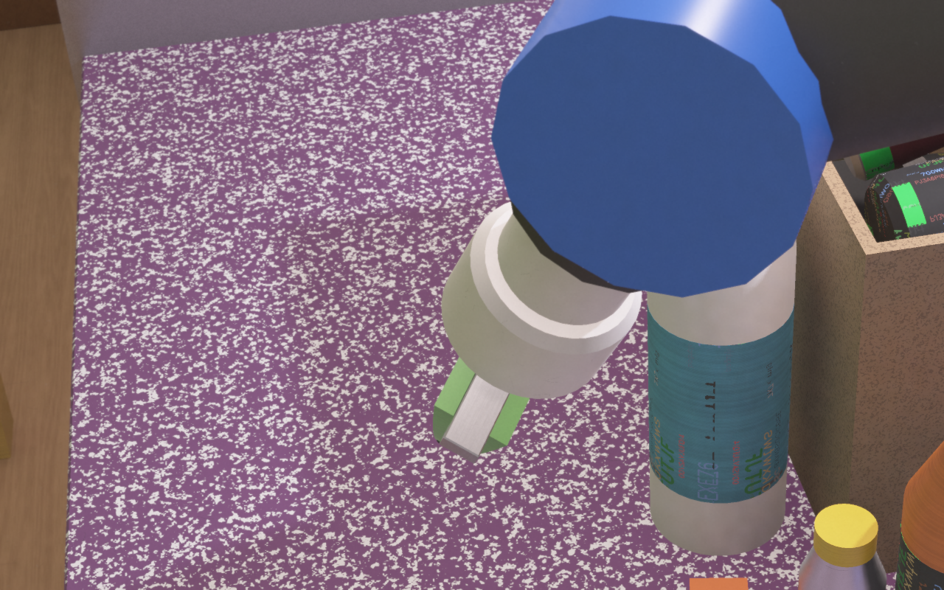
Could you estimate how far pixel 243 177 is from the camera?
56.01 inches

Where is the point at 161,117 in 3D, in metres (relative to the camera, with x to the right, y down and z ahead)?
(-0.233, -0.133, 1.493)

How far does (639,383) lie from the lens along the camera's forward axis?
1.215 m

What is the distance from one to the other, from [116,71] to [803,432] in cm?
68.5

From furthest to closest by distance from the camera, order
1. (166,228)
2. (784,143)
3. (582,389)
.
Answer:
(166,228) > (582,389) > (784,143)

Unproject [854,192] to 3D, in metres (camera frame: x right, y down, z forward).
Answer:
(0.224, -0.060, 1.164)

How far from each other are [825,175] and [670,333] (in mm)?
111

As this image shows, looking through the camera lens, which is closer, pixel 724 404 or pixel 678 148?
pixel 678 148

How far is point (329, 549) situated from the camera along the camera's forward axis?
1.120 metres

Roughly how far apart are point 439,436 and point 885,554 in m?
0.420

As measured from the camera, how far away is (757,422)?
3.415 ft

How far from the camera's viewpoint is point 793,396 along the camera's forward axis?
3.690ft

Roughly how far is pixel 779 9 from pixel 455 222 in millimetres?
821

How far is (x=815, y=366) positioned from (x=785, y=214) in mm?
528

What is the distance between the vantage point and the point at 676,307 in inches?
39.42

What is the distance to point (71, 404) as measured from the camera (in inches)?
48.70

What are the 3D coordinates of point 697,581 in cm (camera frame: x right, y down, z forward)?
(11.8, 15.0, 104.1)

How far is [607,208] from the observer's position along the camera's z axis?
1.874 feet

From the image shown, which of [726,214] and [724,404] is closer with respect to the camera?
[726,214]

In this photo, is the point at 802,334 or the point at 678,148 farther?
the point at 802,334

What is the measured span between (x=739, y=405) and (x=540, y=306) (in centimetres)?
38.6

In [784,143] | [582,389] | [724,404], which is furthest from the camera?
[582,389]

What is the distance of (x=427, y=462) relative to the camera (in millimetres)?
1172
